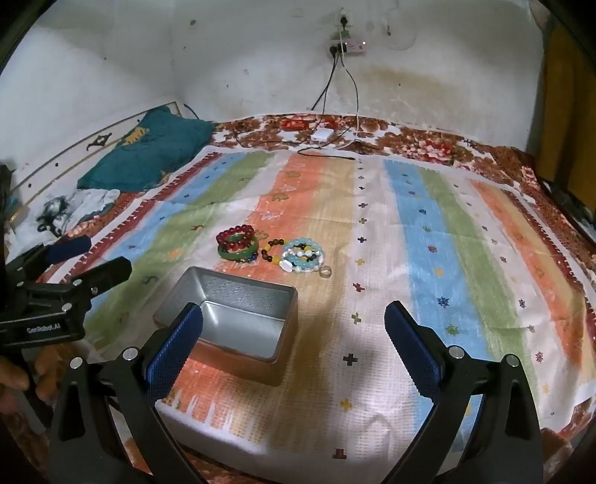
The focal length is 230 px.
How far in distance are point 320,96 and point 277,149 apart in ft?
1.35

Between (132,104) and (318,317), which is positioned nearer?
(318,317)

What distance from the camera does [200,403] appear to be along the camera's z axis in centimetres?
18.4

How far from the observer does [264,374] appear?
0.19m

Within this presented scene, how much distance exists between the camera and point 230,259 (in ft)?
1.22

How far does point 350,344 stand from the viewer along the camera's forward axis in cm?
24.6

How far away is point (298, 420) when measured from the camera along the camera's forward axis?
177 millimetres

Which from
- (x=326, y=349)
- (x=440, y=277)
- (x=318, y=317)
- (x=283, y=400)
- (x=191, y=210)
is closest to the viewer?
(x=283, y=400)

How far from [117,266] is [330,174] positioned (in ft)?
1.95

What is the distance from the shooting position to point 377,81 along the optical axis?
2.694 ft

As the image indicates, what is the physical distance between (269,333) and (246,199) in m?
0.33

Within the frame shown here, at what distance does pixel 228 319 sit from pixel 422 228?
398 millimetres

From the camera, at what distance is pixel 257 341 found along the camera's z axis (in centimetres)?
25.7

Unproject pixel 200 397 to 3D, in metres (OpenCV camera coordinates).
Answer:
(-0.104, 0.165, 0.191)

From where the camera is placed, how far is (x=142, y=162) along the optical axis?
631mm

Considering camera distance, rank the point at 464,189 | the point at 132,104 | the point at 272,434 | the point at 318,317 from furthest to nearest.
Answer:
the point at 132,104 > the point at 464,189 > the point at 318,317 > the point at 272,434

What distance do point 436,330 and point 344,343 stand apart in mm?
129

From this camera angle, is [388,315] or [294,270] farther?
[294,270]

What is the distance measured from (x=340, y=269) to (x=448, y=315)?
184 millimetres

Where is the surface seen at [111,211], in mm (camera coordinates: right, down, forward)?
(-560, -98, 521)

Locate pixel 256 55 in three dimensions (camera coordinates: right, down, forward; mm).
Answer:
(-202, -944, 844)

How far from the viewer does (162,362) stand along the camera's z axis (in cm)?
6.5

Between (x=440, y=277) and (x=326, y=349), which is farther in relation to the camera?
(x=440, y=277)
